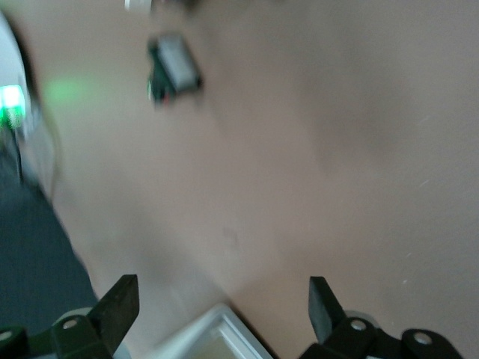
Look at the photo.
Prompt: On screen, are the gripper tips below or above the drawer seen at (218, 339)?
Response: above

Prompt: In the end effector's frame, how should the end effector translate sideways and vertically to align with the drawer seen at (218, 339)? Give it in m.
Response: left 0.019 m; down 0.145 m

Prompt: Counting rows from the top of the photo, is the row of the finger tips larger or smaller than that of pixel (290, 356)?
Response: smaller

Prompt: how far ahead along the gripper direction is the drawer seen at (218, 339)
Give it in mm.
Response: 175 mm

